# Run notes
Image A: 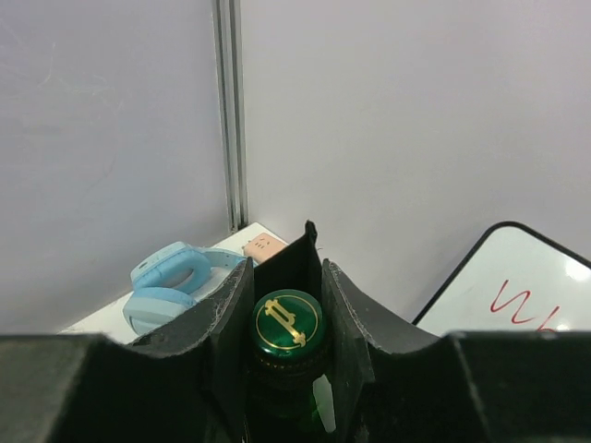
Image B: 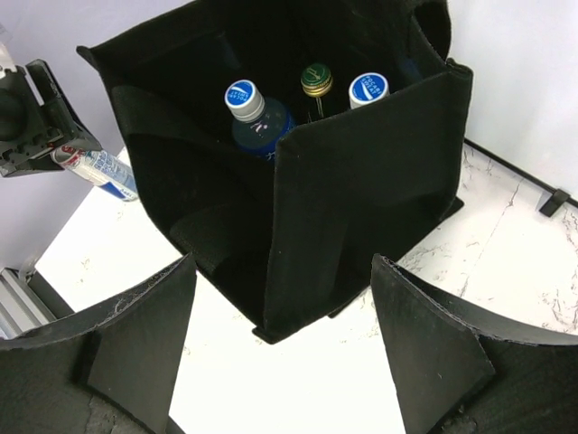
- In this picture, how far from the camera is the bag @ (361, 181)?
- 9.6in
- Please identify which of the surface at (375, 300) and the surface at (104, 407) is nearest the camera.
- The surface at (104, 407)
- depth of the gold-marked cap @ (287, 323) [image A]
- 4.6in
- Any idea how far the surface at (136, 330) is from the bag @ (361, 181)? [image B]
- 7.4in
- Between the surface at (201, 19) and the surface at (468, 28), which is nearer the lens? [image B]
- The surface at (201, 19)
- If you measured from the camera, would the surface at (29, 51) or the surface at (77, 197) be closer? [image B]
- The surface at (29, 51)
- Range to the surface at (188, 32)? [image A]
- 20.5in
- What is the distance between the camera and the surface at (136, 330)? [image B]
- 3.6in
